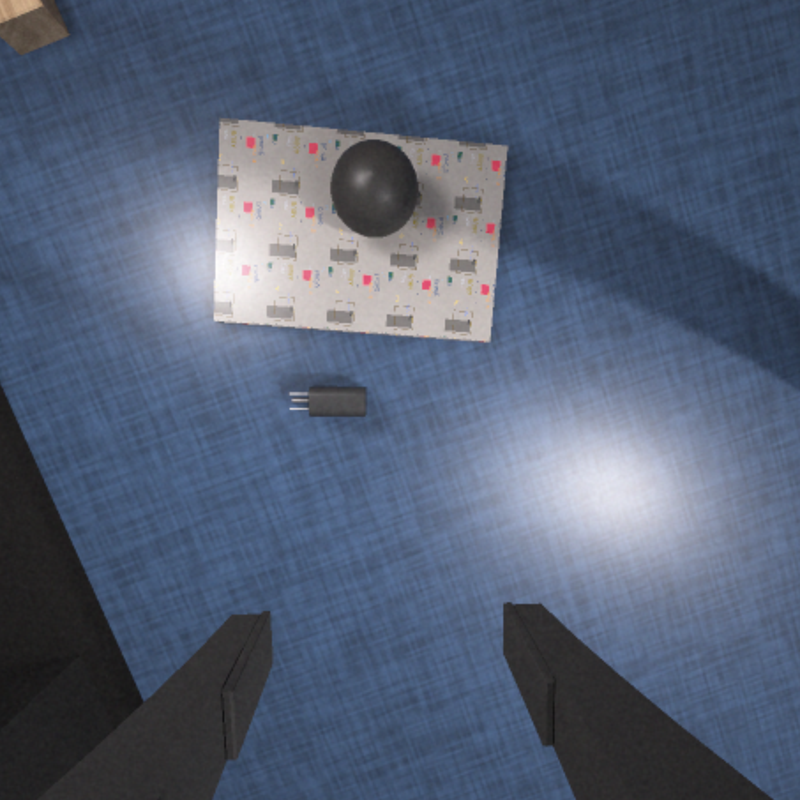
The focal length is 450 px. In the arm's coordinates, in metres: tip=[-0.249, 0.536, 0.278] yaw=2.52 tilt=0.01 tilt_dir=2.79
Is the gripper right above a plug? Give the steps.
Plug: at (334, 401)
Going straight down, the gripper lands at: (379, 443)
Offset right in the picture ≈ -0.036 m
Offset up in the picture ≈ 0.042 m
Picture right, in the arm's axes = (cos(yaw), sin(yaw)) = (cos(2.52), sin(2.52)) = (-0.813, 0.582)
Picture up, in the arm's axes = (-sin(yaw), cos(yaw)) = (-0.582, -0.813)
Move = offset right × picture right + offset up × picture up = -0.036 × (-0.813, 0.582) + 0.042 × (-0.582, -0.813) = (0.005, -0.055) m
Goal = tip + move = (-0.249, 0.536) + (0.005, -0.055) = (-0.244, 0.481) m
Distance to move = √(0.005² + (-0.055)²) = 0.055 m
Lined up (within 0.02 m)? 0.055 ≥ 0.02, so no
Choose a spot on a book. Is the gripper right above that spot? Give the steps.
Book: at (338, 269)
Going straight down, the gripper lands at: (379, 443)
Offset right in the picture ≈ -0.031 m
Offset up in the picture ≈ 0.152 m
Picture right, in the arm's axes = (cos(yaw), sin(yaw)) = (cos(2.52), sin(2.52)) = (-0.813, 0.582)
Picture up, in the arm's axes = (-sin(yaw), cos(yaw)) = (-0.582, -0.813)
Move = offset right × picture right + offset up × picture up = -0.031 × (-0.813, 0.582) + 0.152 × (-0.582, -0.813) = (-0.063, -0.142) m
Goal = tip + move = (-0.249, 0.536) + (-0.063, -0.142) = (-0.312, 0.394) m
Distance to move = √((-0.063)² + (-0.142)²) = 0.155 m
Lined up (within 0.02 m)? 0.155 ≥ 0.02, so no
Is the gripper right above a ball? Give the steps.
Ball: at (375, 188)
Going straight down, the gripper lands at: (379, 443)
Offset right in the picture ≈ 0.001 m
Offset up in the picture ≈ 0.191 m
Picture right, in the arm's axes = (cos(yaw), sin(yaw)) = (cos(2.52), sin(2.52)) = (-0.813, 0.582)
Picture up, in the arm's axes = (-sin(yaw), cos(yaw)) = (-0.582, -0.813)
Move = offset right × picture right + offset up × picture up = 0.001 × (-0.813, 0.582) + 0.191 × (-0.582, -0.813) = (-0.112, -0.155) m
Goal = tip + move = (-0.249, 0.536) + (-0.112, -0.155) = (-0.361, 0.381) m
Distance to move = √((-0.112)² + (-0.155)²) = 0.191 m
Lined up (within 0.02 m)? 0.191 ≥ 0.02, so no
